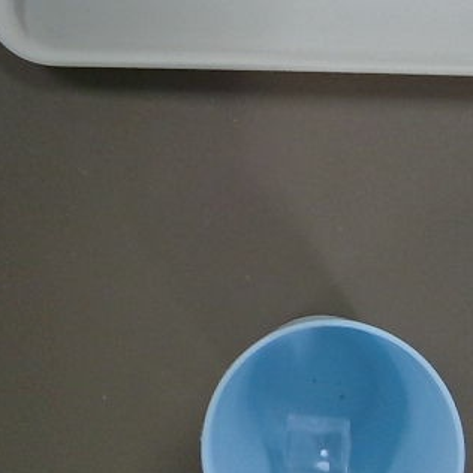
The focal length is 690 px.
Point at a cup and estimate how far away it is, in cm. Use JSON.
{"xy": [334, 430], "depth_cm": 27.4}
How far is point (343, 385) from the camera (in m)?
0.276
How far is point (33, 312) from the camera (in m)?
0.298
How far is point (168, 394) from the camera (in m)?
0.290
